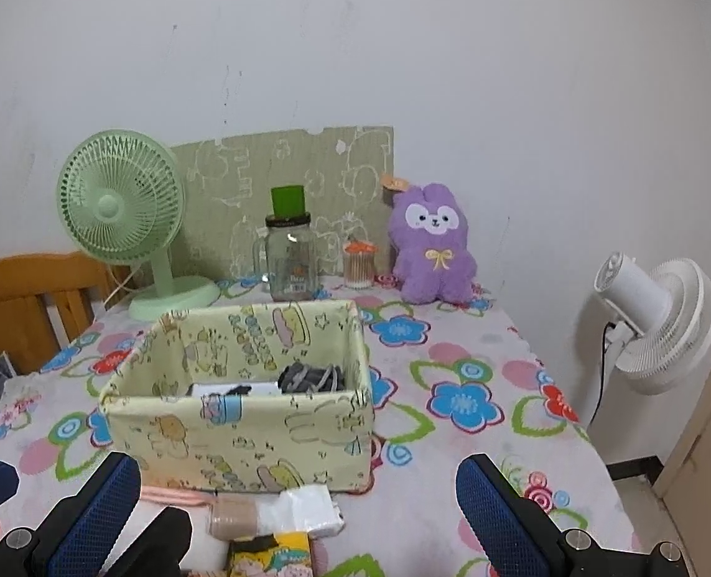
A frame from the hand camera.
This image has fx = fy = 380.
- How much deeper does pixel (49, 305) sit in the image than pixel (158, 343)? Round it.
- 42 cm
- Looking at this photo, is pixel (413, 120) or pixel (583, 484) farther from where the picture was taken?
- pixel (413, 120)
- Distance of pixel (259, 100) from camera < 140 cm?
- yes
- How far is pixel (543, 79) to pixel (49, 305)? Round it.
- 122 cm
